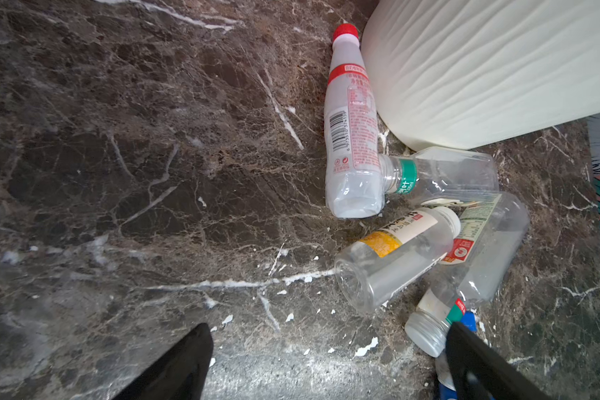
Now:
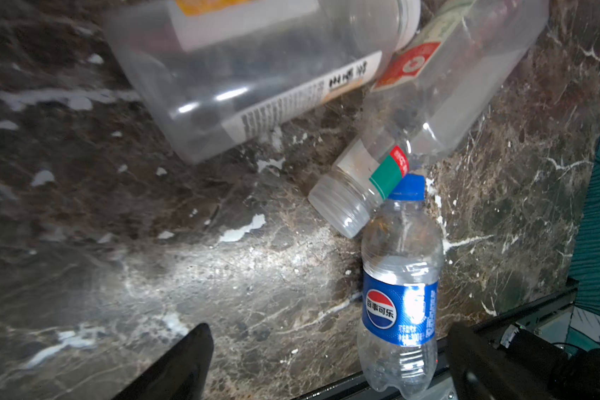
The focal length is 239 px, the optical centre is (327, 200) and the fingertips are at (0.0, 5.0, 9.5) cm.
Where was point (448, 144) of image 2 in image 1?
[489, 295]
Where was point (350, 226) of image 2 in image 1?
[436, 347]
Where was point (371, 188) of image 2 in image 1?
[445, 322]
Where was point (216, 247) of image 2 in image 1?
[353, 359]
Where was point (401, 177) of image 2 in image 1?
[462, 315]
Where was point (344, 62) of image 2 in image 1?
[432, 261]
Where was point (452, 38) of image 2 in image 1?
[479, 237]
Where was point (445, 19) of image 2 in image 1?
[472, 225]
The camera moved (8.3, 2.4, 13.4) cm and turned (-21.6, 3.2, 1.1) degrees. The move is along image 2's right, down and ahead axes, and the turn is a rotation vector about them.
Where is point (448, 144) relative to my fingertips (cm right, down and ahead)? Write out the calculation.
Same point in image 1: (489, 295)
Lens distortion: small, but non-square pixels can throw off triangulation
Depth ≈ 14.9 cm
Right of the camera ≈ 7.6 cm
Down from the camera ≈ -3.3 cm
From the fingertips = (right, down, depth) - fingertips = (7.6, -3.3, 14.9) - (0.0, 5.0, 9.5) = (7.6, -8.3, 5.4) cm
Between the fingers? no
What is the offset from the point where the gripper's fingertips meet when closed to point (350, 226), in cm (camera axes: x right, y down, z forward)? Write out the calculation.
Same point in image 1: (436, 347)
Lens distortion: small
With the camera's turn undone = (436, 347) rotated by (21.6, -3.2, -1.1) degrees = (409, 239)
Disparity in x = 409 - 350 = 59 px
Pixels from centre = 409 - 327 = 82 px
Depth = (focal length * move right - pixels from centre * move ahead) / disparity = (239 * 8.3 - 82 * 13.4) / 59 = (1983.7 - 1098.8) / 59 = 884.9 / 59 = 15.0 cm
Right of the camera = (x - centre x) * depth / focal length = (350 - 327) * 15.0 / 239 = 1.4 cm
Down from the camera = (y - centre y) * depth / focal length = (226 - 200) * 15.0 / 239 = 1.6 cm
From the fingertips = (right, down, depth) - fingertips = (1.4, 1.6, 15.0) - (0.0, 5.0, 9.5) = (1.4, -3.4, 5.5) cm
Between the fingers? no
